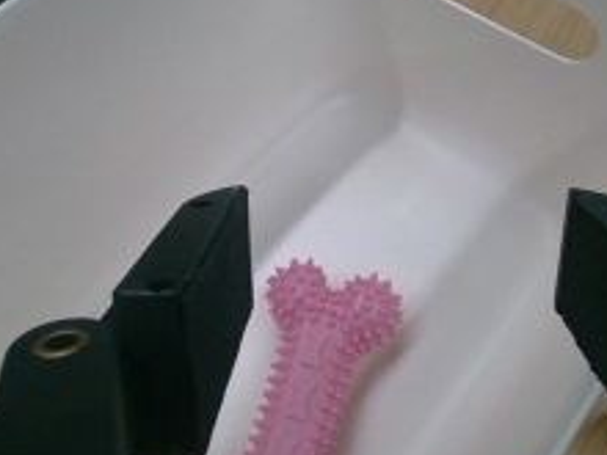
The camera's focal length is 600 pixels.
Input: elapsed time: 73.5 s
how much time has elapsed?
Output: 73.5 seconds have elapsed.
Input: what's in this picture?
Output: a pink spiky bone-shaped toy lies in a white plastic bin, with dark gripper fingers on either side of the view.
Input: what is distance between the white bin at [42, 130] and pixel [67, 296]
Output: Roughly 8.0 cm
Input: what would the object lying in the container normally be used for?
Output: a dog to chew on
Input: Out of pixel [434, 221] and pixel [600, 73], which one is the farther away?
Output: Pixel [434, 221]
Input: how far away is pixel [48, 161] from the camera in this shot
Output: Roughly 21.8 cm
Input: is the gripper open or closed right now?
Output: the gripper is open.
